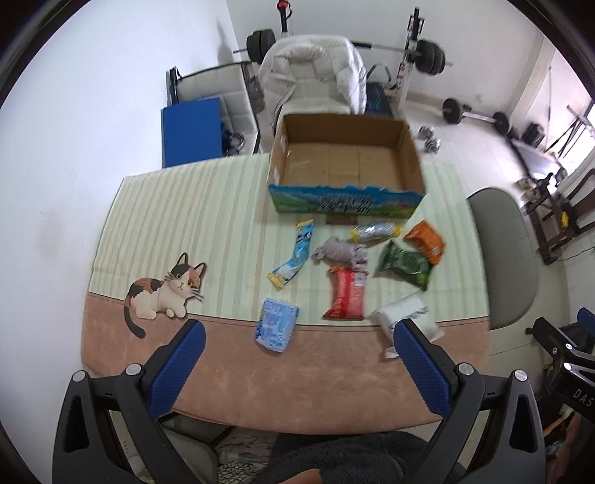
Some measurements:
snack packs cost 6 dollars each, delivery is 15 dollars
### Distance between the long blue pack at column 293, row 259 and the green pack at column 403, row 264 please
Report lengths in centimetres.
23.3 centimetres

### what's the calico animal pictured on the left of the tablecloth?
a cat

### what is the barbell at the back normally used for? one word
weightlifting

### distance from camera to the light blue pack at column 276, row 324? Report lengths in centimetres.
41.1 centimetres

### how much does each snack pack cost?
Each snack pack costs 6 dollars.

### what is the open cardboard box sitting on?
the table with the striped cloth

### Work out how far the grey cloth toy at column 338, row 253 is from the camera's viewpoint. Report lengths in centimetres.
45.5 centimetres

